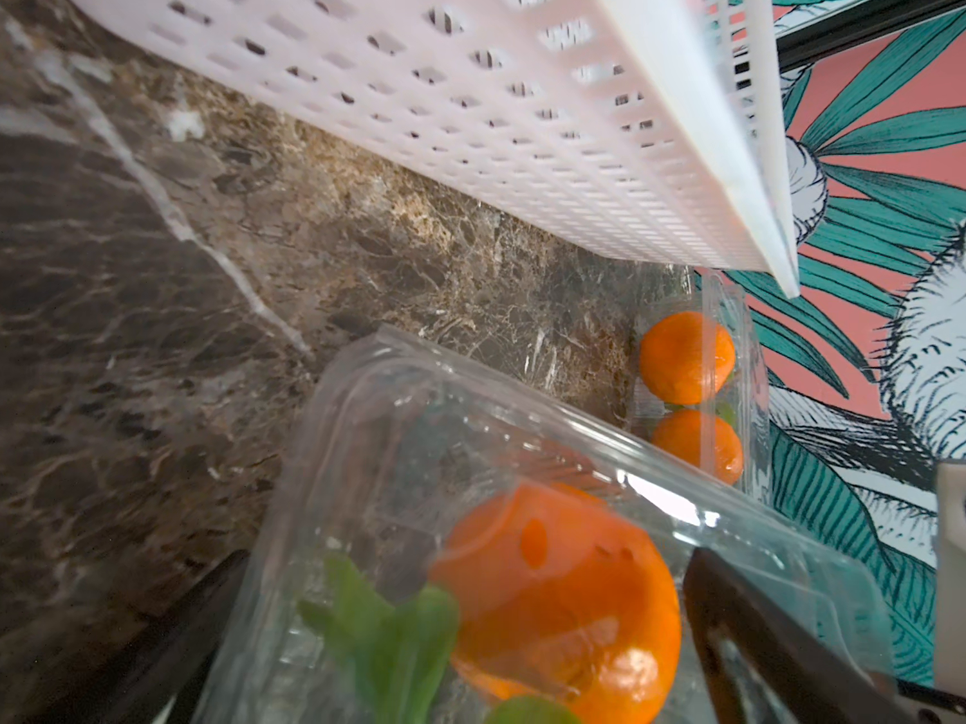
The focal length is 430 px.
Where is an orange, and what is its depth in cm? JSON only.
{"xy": [673, 363], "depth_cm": 30.1}
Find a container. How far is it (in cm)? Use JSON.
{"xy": [737, 395], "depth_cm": 30.6}
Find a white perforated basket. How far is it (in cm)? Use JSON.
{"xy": [570, 82], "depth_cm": 7.6}
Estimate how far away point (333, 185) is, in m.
0.14
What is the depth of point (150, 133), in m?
0.10
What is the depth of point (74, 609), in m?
0.08
